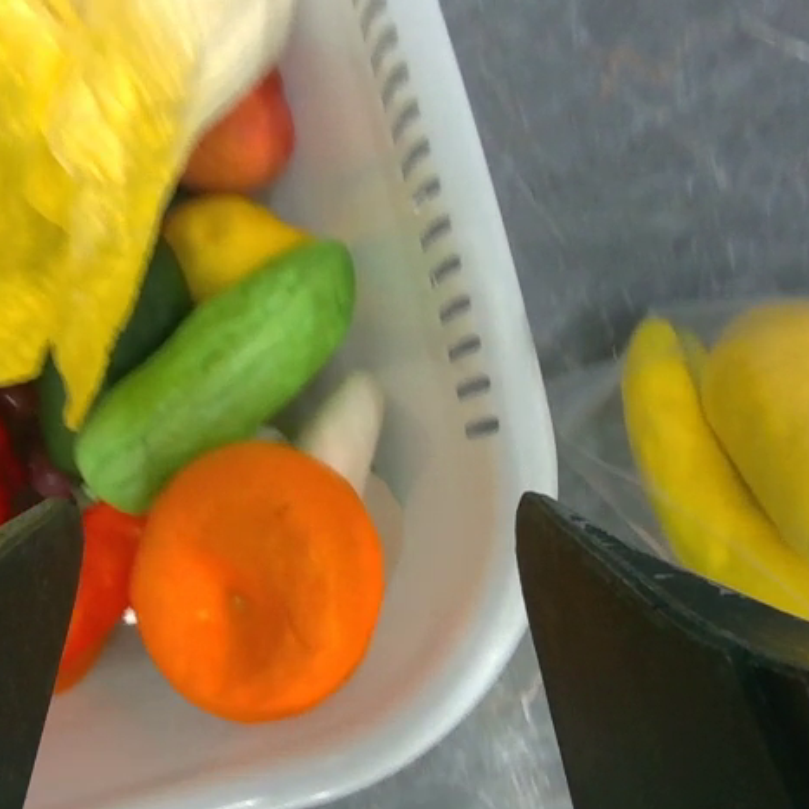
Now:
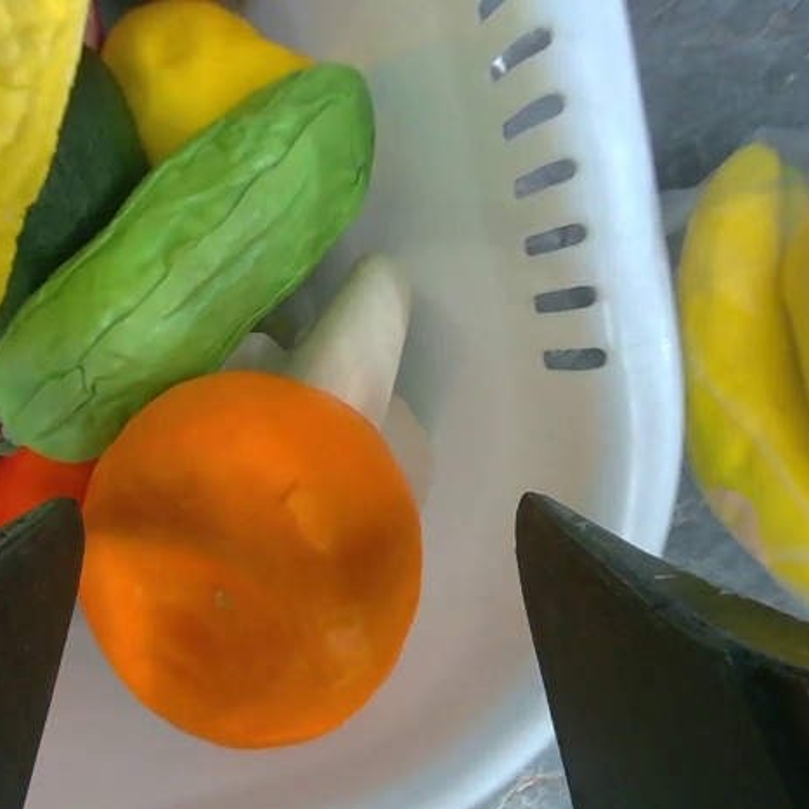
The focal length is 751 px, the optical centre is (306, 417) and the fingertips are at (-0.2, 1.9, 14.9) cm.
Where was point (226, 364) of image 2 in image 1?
[245, 444]
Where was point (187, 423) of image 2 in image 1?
[215, 472]
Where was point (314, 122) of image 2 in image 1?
[309, 276]
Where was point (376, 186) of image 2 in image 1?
[358, 323]
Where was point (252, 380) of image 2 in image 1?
[261, 446]
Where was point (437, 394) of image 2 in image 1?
[403, 469]
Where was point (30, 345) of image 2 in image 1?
[107, 424]
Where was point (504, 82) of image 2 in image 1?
[429, 250]
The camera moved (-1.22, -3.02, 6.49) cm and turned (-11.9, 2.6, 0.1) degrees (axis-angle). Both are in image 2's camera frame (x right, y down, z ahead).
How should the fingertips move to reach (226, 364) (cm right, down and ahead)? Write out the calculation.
Match in image 1: (245, 444)
Lens distortion: small
With the camera's turn undone = (245, 444) rotated by (11.9, -2.6, -0.1) degrees = (209, 287)
Shift in y = 287 - 364 = -77 px
Pixels from centre = 287 - 417 = -130 px
Depth = (focal length * move down - pixels from centre * move ahead) / shift = (751 * (-3.02) - (-130) * 6.49) / (-77) = (-2268.02 - (-843.7)) / (-77) = -1424.32 / (-77) = 18.5 cm
Right of the camera = (x - centre x) * depth / focal length = (226 - 306) * 18.5 / 751 = -2.0 cm
Down from the camera = (y - centre y) * depth / focal length = (364 - 417) * 18.5 / 751 = -1.3 cm
From the fingertips = (right, down, depth) - fingertips = (-2.0, -1.3, 18.5) - (-0.2, 1.9, 14.9) = (-1.8, -3.2, 3.6) cm
Would closing now pinch that exact spot? no
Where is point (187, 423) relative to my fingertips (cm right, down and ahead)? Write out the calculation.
Match in image 1: (215, 472)
Lens distortion: small
With the camera's turn undone = (215, 472) rotated by (11.9, -2.6, -0.1) degrees = (179, 315)
Shift in y = 315 - 423 = -108 px
Pixels from centre = 315 - 417 = -102 px
Depth = (focal length * move down - pixels from centre * move ahead) / shift = (751 * (-3.02) - (-102) * 6.49) / (-108) = (-2268.02 - (-661.98)) / (-108) = -1606.04 / (-108) = 14.9 cm
Right of the camera = (x - centre x) * depth / focal length = (187 - 306) * 14.9 / 751 = -2.4 cm
Down from the camera = (y - centre y) * depth / focal length = (423 - 417) * 14.9 / 751 = 0.1 cm
From the fingertips = (right, down, depth) - fingertips = (-2.4, 0.1, 14.9) - (-0.2, 1.9, 14.9) = (-2.2, -1.8, 0.0) cm
Would closing now pinch that exact spot? maybe
